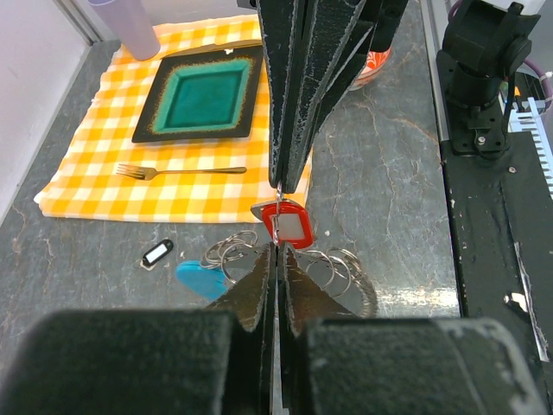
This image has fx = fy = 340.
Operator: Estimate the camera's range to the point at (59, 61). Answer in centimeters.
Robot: 71.8 centimeters
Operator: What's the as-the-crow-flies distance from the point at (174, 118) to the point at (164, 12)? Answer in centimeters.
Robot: 32.5 centimeters
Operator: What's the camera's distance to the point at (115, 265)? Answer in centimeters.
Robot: 48.6 centimeters
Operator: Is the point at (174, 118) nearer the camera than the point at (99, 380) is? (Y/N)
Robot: N
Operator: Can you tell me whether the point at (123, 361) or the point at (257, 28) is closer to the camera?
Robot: The point at (123, 361)
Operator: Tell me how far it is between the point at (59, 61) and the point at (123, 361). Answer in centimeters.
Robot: 89.1 centimeters
